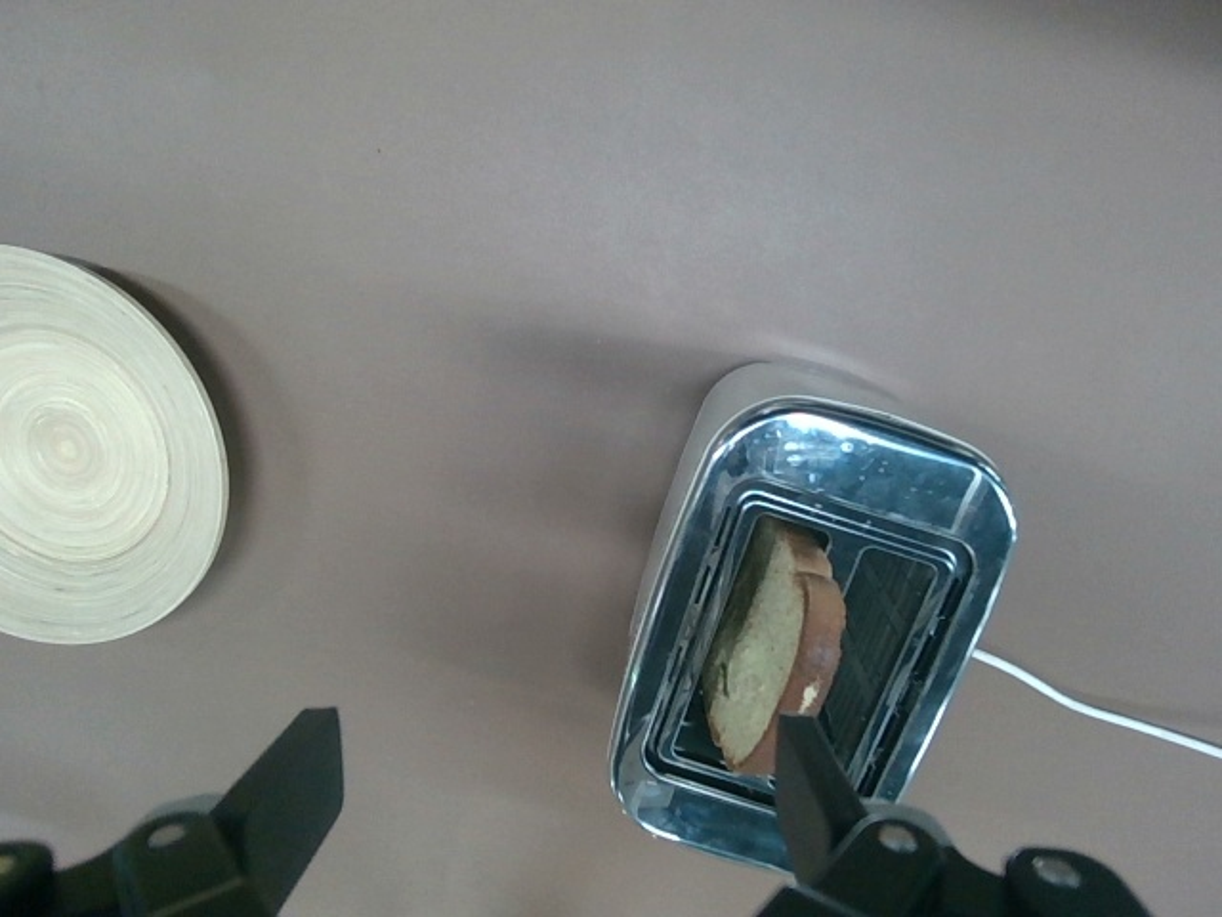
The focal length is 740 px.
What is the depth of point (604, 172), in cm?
49.1
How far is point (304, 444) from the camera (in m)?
0.559
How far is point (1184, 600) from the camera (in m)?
0.516
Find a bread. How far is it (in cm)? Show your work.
Position in the image: (774, 654)
Edges: (733, 770), (815, 542)
Size in the image = sqrt((815 - 733)^2 + (770 - 542)^2) = 242 px
Actual size ≈ 11.1 cm
Depth = focal length * actual size / size in the image = 740 * 11.1 / 242 = 33.9 cm
